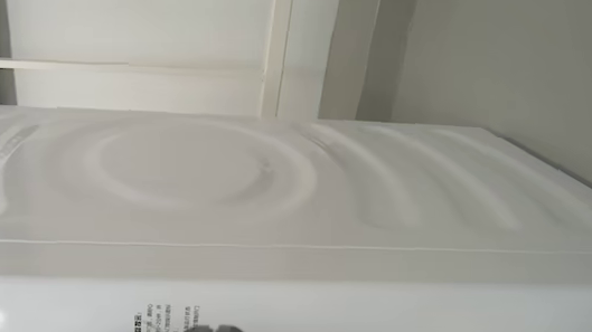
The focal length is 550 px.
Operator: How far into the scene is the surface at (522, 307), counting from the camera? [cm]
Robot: Around 43.4 centimeters.
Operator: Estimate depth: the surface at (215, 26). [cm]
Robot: Around 127.4 centimeters.
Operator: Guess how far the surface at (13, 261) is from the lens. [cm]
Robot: Around 35.1 centimeters.
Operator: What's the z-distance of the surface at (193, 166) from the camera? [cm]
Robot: Around 59.3 centimeters.
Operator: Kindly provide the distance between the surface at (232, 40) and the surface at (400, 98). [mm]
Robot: Around 391 millimeters.
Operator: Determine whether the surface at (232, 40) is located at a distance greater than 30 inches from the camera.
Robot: Yes.
